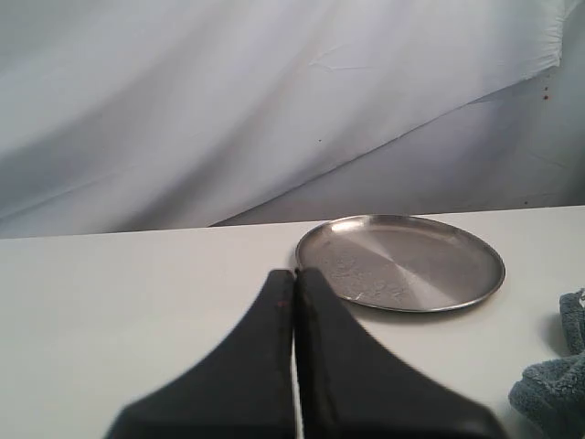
Which is the more faraway one, the spot at pixel <33, 215> or the plate @ <402, 263>? It may not be in the frame, in which case answer null.
spot at pixel <33, 215>

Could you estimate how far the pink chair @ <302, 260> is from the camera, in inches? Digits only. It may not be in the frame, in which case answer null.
null

please estimate depth for the spot at pixel <97, 164>
Measure in inches. Digits only.
26.0

Estimate the distance between the camera and the spot at pixel <447, 297>. Measure in inches. Digits only.
15.0

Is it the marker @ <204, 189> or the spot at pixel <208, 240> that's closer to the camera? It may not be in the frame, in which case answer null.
null

